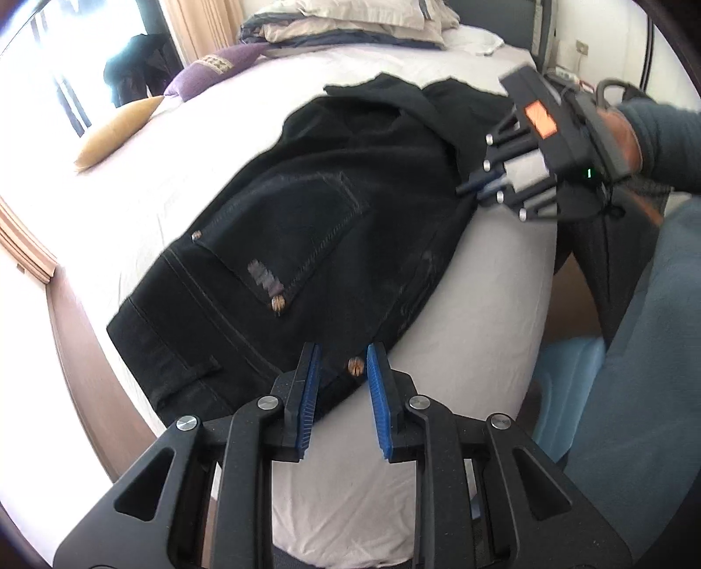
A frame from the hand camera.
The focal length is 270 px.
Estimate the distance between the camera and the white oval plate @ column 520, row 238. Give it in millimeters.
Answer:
I can't see the white oval plate here.
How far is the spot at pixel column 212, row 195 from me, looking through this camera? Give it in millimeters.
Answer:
300 mm
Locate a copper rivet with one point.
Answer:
column 355, row 367
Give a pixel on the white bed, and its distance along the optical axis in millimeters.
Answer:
column 473, row 307, 188 mm
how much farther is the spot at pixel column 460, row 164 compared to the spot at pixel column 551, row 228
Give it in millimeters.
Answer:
53 mm
